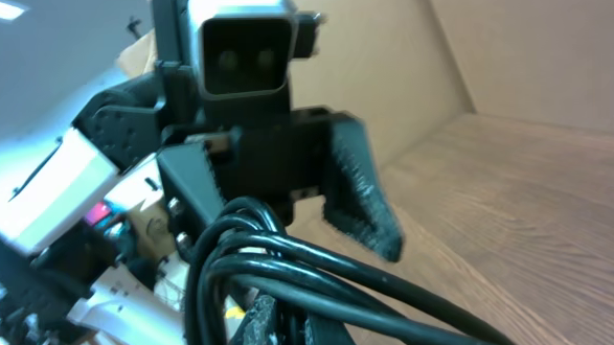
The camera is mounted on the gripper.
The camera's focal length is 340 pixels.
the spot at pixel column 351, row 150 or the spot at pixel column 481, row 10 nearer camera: The spot at pixel column 351, row 150
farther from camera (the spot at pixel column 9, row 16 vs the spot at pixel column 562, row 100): The spot at pixel column 9, row 16
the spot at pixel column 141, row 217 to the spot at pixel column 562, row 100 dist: 3884 millimeters
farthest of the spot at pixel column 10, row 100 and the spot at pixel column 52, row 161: The spot at pixel column 10, row 100
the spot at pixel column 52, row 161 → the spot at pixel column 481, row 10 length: 849 millimeters
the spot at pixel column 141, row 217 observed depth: 3719 millimeters
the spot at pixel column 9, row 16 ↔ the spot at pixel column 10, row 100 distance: 718 millimeters
